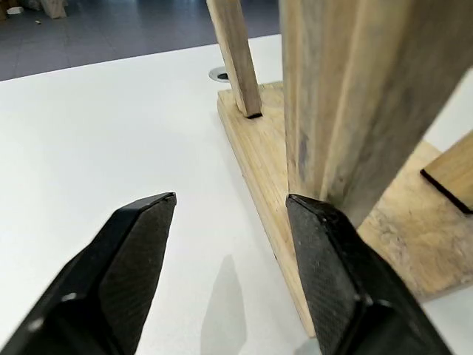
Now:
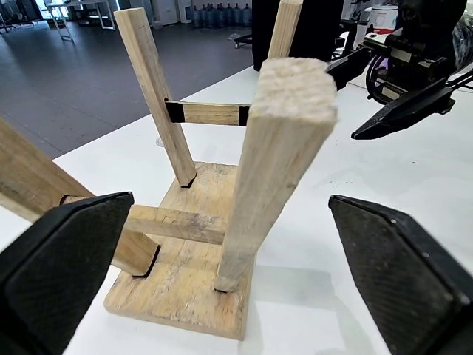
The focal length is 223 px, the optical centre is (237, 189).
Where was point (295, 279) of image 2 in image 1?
out of view
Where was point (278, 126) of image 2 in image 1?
moved
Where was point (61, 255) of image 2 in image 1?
on the gripper
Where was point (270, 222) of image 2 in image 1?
moved
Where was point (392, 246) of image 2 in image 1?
on the gripper
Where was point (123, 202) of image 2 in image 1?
on the gripper
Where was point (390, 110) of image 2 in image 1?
out of view
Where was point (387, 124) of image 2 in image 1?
out of view
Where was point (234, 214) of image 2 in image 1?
moved
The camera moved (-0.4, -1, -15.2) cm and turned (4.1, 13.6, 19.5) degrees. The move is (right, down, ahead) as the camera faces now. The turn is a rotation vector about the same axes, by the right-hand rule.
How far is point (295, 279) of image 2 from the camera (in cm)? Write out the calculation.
In image 1: out of view, so can't triangulate
Depth ≈ 24.3 cm
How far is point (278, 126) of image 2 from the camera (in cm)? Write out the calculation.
In image 1: it moved, so can't triangulate
Depth ≈ 4.7 cm
